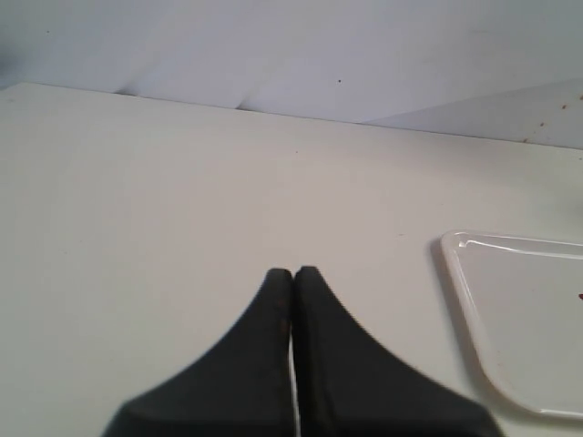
- Is point [285, 305] nearer the camera than point [17, 133], or is it the reverse?
A) point [285, 305] B) point [17, 133]
- A
- Depth reading at point [457, 271]?
A) 83.0 centimeters B) 37.7 centimeters
- B
- Find the distance between point [28, 350] and the camera.
A) 28.7 centimeters B) 90.1 centimeters C) 50.8 centimeters
- A
- What is the true 3D distance from point [17, 133] to point [457, 271]?
A) 86.1 centimeters B) 30.3 centimeters C) 18.0 centimeters D) 51.1 centimeters
- D
